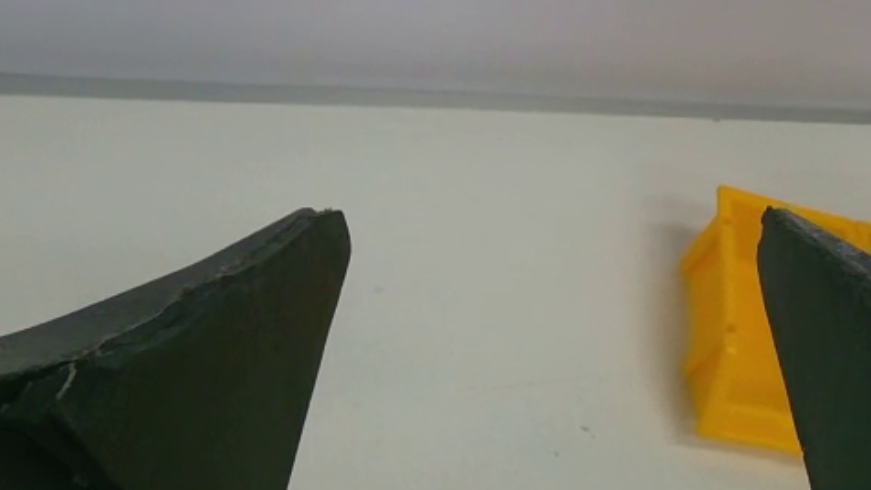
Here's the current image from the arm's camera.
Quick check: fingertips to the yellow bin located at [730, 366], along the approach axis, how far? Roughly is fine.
approximately 4 inches
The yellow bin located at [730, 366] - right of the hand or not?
yep
